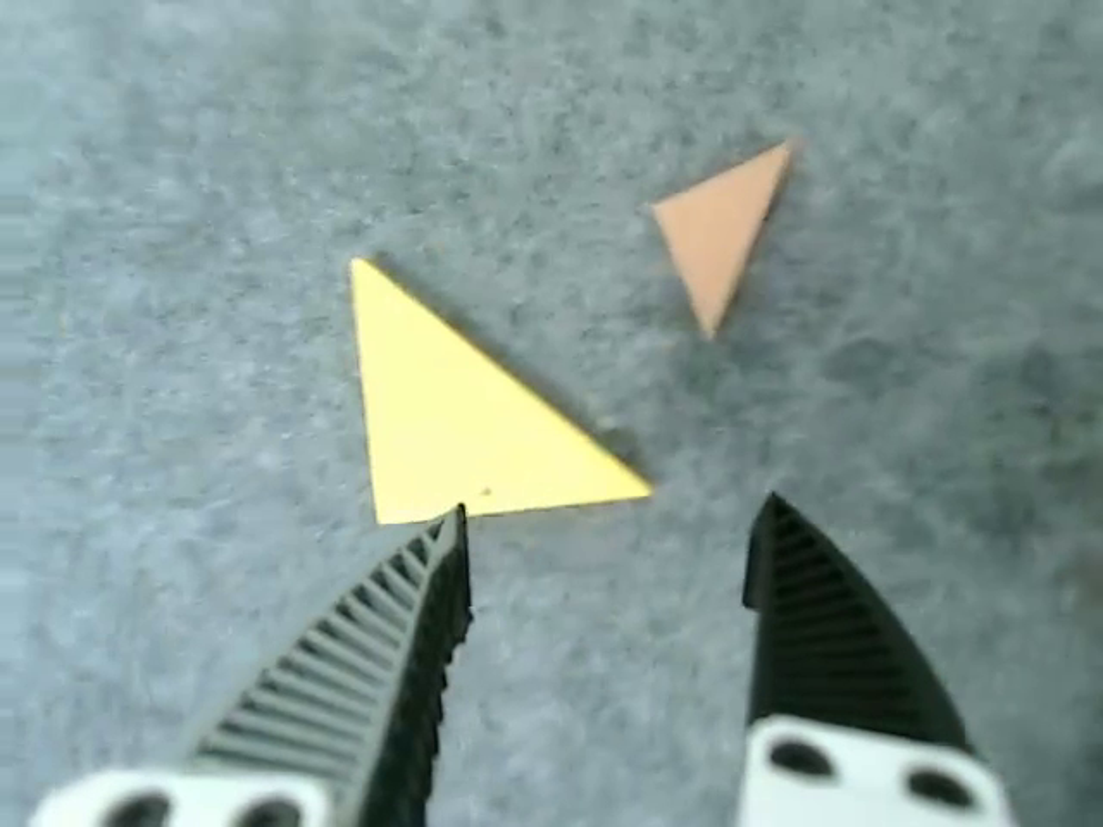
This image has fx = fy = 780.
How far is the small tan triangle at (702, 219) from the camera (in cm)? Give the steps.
Real size ≈ 2.3 cm
Endpoints: (661, 202), (754, 242)
Size in the image = √((754 - 661)² + (242 - 202)²) = 101 px
Distance from the camera = focal length · real size / size in the image = 780 · 2.3 / 101 = 17.8 cm
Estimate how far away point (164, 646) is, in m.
0.21
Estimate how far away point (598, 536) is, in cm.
19.1
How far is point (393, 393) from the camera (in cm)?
19.3
